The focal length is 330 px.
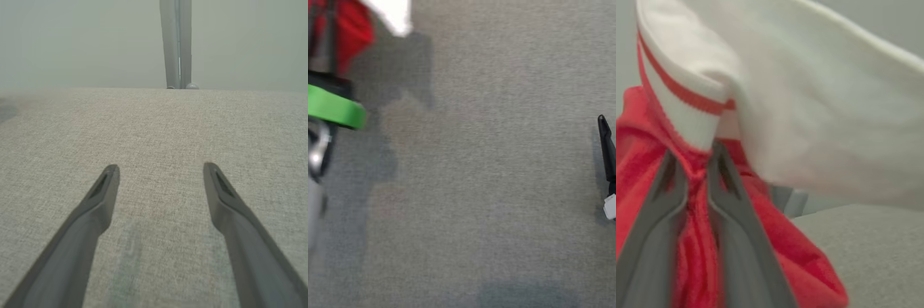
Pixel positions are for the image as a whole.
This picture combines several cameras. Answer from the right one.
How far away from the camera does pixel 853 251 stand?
347 millimetres

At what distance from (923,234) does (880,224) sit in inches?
1.53

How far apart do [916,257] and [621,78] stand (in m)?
0.443

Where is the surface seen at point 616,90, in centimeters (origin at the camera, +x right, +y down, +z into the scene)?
(-24.2, -10.2, 48.6)

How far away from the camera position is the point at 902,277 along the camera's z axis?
31.6cm

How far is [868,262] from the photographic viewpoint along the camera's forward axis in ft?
1.087

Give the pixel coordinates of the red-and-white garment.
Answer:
[835,124]

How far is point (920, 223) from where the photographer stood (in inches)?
15.40

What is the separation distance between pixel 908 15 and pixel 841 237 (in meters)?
0.473

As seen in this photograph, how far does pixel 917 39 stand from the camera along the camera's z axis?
67.8 centimetres

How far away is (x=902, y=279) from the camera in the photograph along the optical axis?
1.027 feet

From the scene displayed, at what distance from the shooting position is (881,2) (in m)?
0.620

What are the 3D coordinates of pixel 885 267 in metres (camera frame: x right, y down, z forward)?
(0.099, 0.099, 0.327)

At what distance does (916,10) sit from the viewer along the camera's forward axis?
65.2cm
